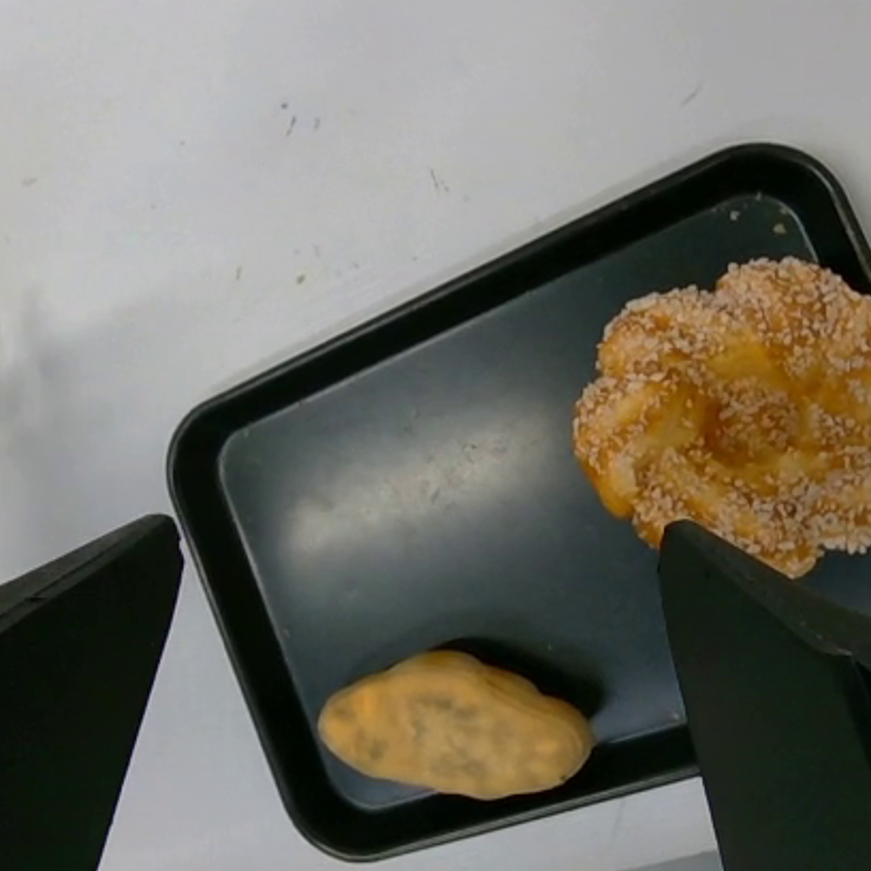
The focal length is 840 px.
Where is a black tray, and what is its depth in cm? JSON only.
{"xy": [383, 498], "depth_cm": 41.6}
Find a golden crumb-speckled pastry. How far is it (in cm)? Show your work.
Location: (455, 724)
Opposite edges: (333, 695), (587, 753)
Size in the image = √((587 - 333)² + (753 - 695)²) = 261 px
Physical size ≈ 12.2 cm
Depth = focal length × physical size / size in the image = 840 × 12.2 / 261 = 39.3 cm
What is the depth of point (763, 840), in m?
0.099
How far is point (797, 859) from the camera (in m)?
0.088
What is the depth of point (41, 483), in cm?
48.2
